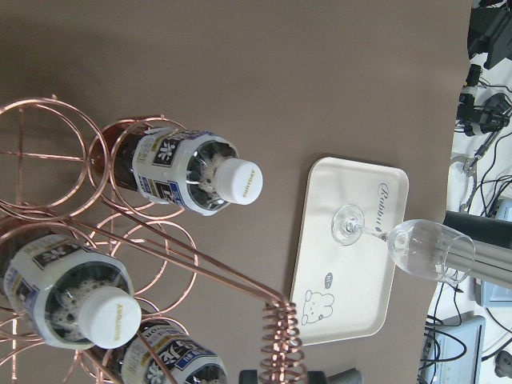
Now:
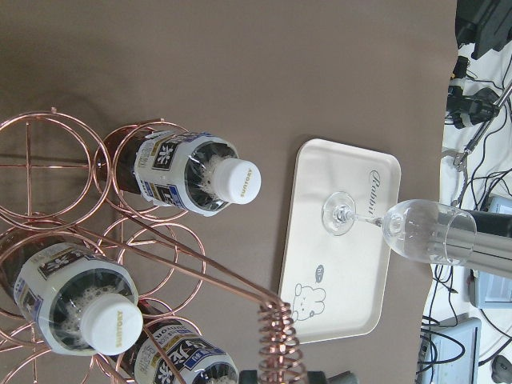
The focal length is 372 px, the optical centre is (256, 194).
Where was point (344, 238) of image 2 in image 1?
[352, 247]
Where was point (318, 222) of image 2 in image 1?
[327, 233]
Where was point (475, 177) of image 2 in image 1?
[485, 180]
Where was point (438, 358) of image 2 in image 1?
[441, 356]
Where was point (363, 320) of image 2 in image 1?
[369, 323]
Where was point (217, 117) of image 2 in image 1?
[235, 140]
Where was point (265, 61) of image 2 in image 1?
[280, 85]
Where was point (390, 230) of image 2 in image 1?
[395, 245]
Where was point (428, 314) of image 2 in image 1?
[433, 313]
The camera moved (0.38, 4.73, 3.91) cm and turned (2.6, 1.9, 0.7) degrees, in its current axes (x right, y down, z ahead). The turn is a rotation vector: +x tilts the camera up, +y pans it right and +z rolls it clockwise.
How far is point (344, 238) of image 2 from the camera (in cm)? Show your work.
Match in image 1: (352, 247)
Lens distortion: small
Corrected for the turn = (352, 247) rotated by (-2.6, -1.9, -0.7) degrees = (340, 263)
Parallax in y = 263 − 238 = 25 px
Pixels from centre = 263 − 194 = 69 px
Depth = (focal length × move down − pixels from centre × move ahead) / parallax = (372 × 4.73 − 69 × 3.91) / 25 = (1759.56 − 269.79) / 25 = 1489.77 / 25 = 59.6 cm
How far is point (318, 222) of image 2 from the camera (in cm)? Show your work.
Match in image 1: (327, 233)
Lens distortion: small
Corrected for the turn = (327, 233) rotated by (-2.6, -1.9, -0.7) degrees = (315, 249)
Parallax in y = 249 − 222 = 27 px
Pixels from centre = 249 − 194 = 55 px
Depth = (focal length × move down − pixels from centre × move ahead) / parallax = (372 × 4.73 − 55 × 3.91) / 27 = (1759.56 − 215.05) / 27 = 1544.51 / 27 = 57.2 cm
